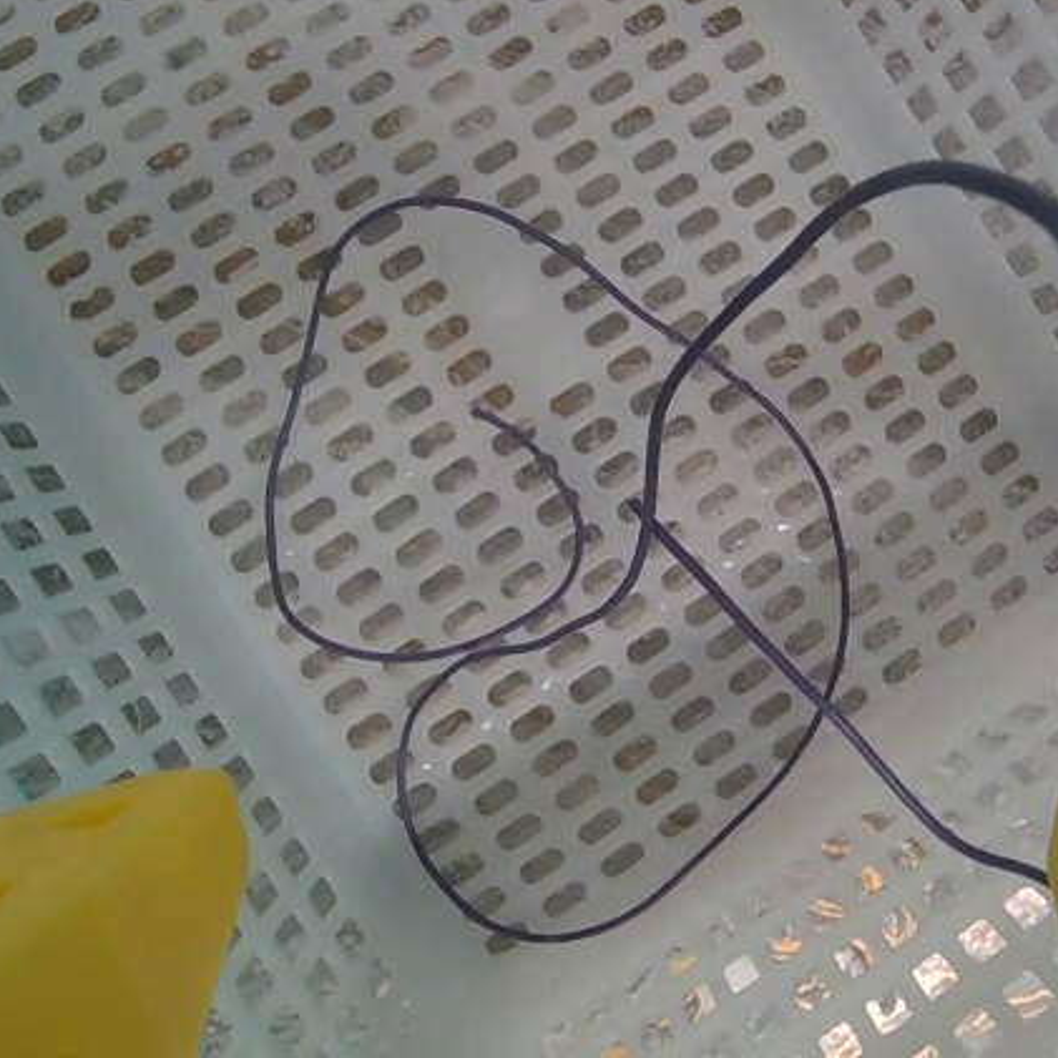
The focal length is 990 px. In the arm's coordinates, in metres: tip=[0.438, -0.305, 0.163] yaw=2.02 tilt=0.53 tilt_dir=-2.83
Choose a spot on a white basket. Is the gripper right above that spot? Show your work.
White basket: at (121, 79)
Going straight down, the gripper lands at: (599, 655)
Gap right in the image ≈ -0.108 m
Gap up in the image ≈ 0.130 m
Image right, in the arm's axes = (cos(yaw), sin(yaw)) = (cos(2.02), sin(2.02)) = (-0.434, 0.901)
Image up, in the arm's axes = (-sin(yaw), cos(yaw)) = (-0.901, -0.434)
Move = gap right × image right + gap up × image up = -0.108 × (-0.434, 0.901) + 0.130 × (-0.901, -0.434) = (-0.070, -0.154) m
New position = tip + move = (0.438, -0.305) + (-0.070, -0.154) = (0.368, -0.459) m
Distance to move = √((-0.070)² + (-0.154)²) = 0.169 m
Lined up (within 0.02 m)? 0.169 ≥ 0.02, so no
